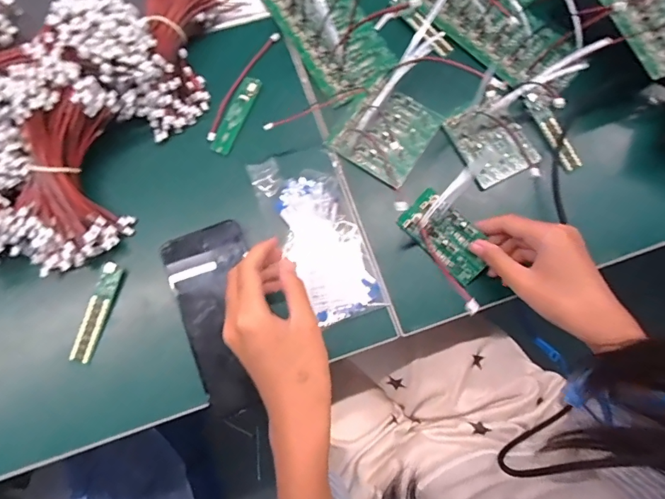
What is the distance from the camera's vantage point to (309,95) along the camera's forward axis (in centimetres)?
42.5

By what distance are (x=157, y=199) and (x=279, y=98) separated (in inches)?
6.01

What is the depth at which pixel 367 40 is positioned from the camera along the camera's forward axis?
437 mm

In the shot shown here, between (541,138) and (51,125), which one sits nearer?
(51,125)

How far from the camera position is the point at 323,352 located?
1.004ft

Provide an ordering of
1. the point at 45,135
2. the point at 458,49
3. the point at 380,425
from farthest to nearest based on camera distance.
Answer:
the point at 380,425
the point at 458,49
the point at 45,135

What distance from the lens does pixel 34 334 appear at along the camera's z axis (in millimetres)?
410

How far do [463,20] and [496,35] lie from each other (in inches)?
1.45

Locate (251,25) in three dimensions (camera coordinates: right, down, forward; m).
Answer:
(-0.086, -0.236, 0.451)

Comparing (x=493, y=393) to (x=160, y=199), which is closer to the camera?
(x=160, y=199)

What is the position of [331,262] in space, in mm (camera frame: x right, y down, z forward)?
(-1, 12, 387)

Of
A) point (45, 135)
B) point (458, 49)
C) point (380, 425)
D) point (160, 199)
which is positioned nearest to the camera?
point (45, 135)

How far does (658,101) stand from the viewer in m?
0.45

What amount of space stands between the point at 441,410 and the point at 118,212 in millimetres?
382

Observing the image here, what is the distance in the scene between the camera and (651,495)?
284 millimetres

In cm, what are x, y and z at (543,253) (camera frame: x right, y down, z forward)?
(16.1, 0.3, 34.2)

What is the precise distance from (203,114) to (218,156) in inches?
1.87

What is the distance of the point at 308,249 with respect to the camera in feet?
1.28

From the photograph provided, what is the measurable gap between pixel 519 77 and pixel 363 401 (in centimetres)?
38.0

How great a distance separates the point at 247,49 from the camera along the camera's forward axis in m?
0.44

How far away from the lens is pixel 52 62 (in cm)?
33.7

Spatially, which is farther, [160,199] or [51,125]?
[160,199]

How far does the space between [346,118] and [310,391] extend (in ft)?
0.83
